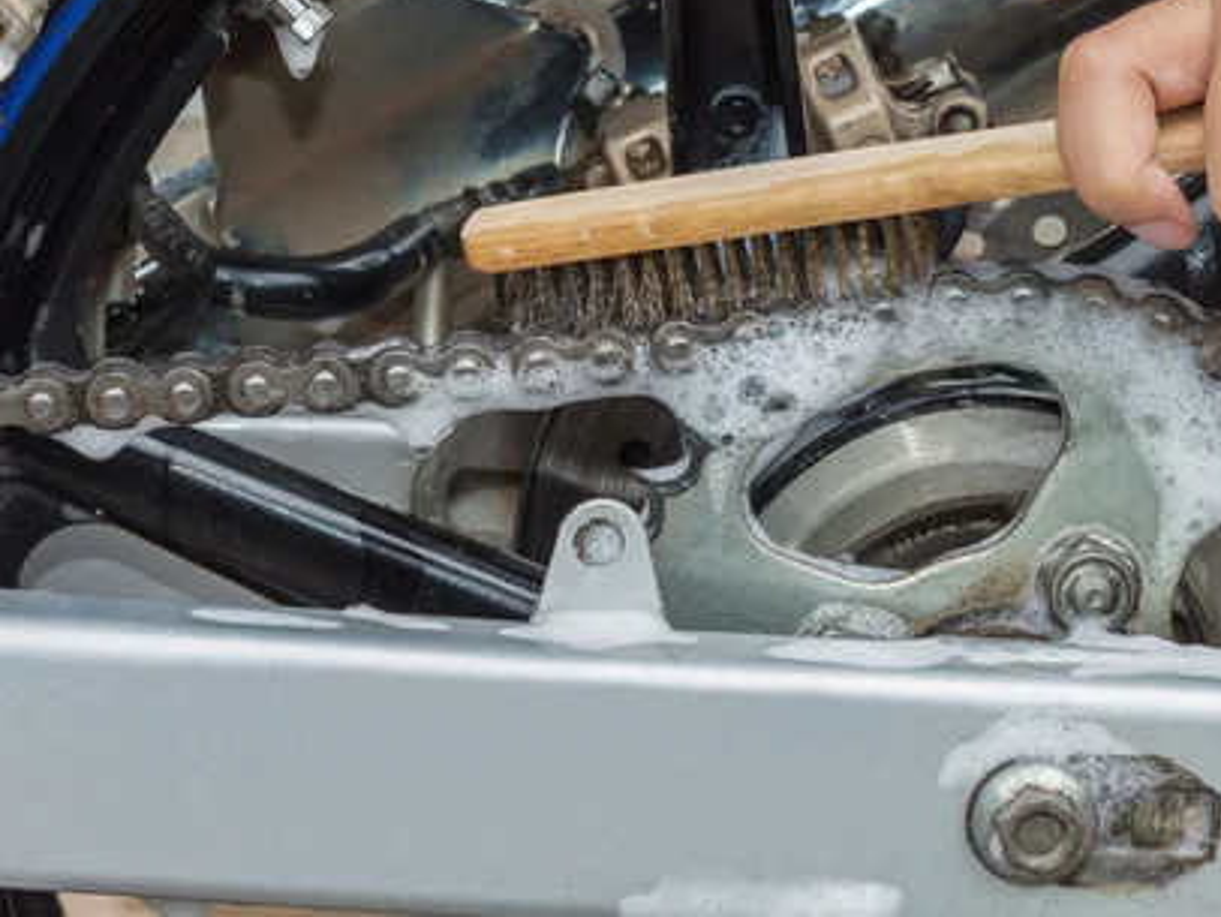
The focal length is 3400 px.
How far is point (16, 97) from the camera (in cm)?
73.6
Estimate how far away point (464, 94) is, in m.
0.889
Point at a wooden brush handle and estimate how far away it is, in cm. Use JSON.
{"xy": [807, 196], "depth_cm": 71.5}
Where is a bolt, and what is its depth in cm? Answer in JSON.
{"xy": [1033, 822], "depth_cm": 71.8}
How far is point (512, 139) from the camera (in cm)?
88.9
